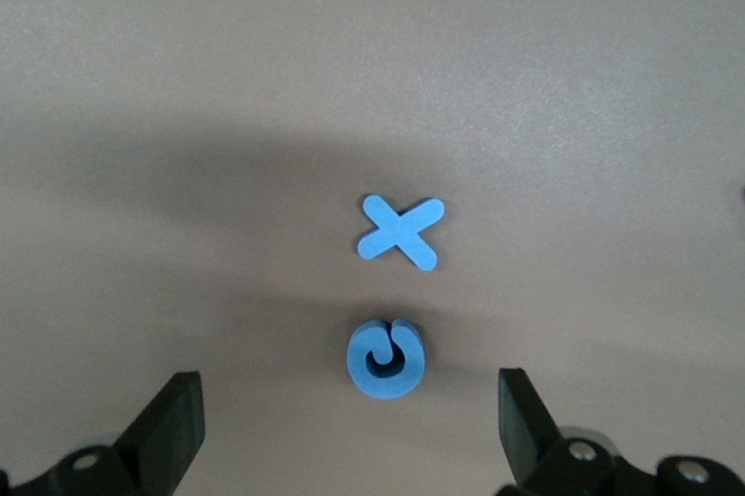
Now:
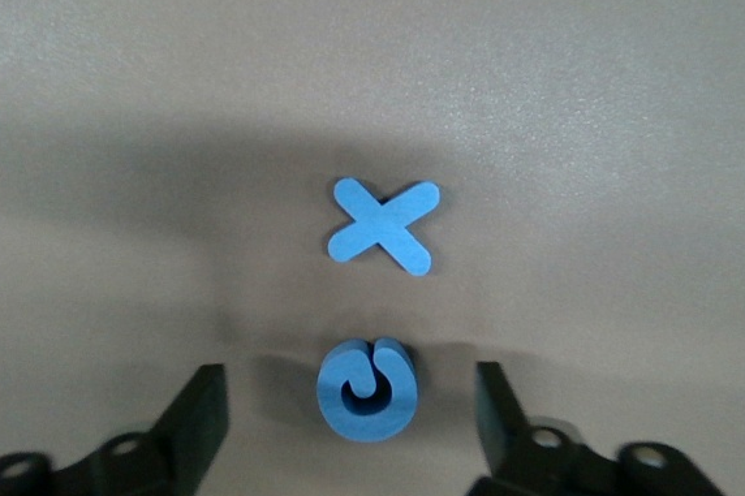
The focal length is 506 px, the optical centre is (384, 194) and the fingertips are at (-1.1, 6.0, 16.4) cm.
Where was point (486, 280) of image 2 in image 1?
[481, 275]
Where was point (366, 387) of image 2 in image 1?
[385, 356]
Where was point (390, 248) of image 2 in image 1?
[405, 249]
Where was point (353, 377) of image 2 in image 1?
[375, 348]
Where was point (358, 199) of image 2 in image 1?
[382, 212]
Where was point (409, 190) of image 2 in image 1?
[421, 205]
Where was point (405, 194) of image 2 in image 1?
[418, 208]
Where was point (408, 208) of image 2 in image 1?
[419, 219]
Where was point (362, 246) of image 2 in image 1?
[384, 247]
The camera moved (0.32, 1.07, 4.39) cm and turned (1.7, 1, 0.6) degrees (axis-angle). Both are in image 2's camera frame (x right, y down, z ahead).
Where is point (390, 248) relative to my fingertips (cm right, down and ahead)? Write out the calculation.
Match in image 1: (405, 249)
Lens distortion: small
With the camera's turn undone = (405, 249) rotated by (-1.7, -1, -0.6) degrees = (397, 264)
Parallax in y = 264 - 248 = 16 px
Pixels from centre = 264 - 194 = 70 px
Depth = (focal length × move down - pixels from centre × move ahead) / parallax = (506 × 1.07 - 70 × 4.39) / 16 = (541.42 - 307.3) / 16 = 234.12 / 16 = 14.6 cm
Right of the camera = (x - centre x) × depth / focal length = (390 - 384) × 14.6 / 506 = 0.2 cm
Down from the camera = (y - centre y) × depth / focal length = (248 - 194) × 14.6 / 506 = 1.6 cm
Offset = (right, down, depth) - fingertips = (0.2, 1.6, 14.6) - (-1.1, 6.0, 16.4) = (1.3, -4.4, -1.8) cm
Is that point where the fingertips would close? no
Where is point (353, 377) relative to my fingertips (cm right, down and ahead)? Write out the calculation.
Match in image 1: (375, 348)
Lens distortion: small, but there's too little parallax to triangulate reliably
Depth by eye ≈ 15.5 cm
Right of the camera = (x - centre x) × depth / focal length = (353 - 384) × 15.5 / 506 = -0.9 cm
Down from the camera = (y - centre y) × depth / focal length = (377 - 194) × 15.5 / 506 = 5.6 cm
Offset = (right, down, depth) - fingertips = (-0.9, 5.6, 15.5) - (-1.1, 6.0, 16.4) = (0.2, -0.4, -0.9) cm
Is that point where the fingertips would close? yes
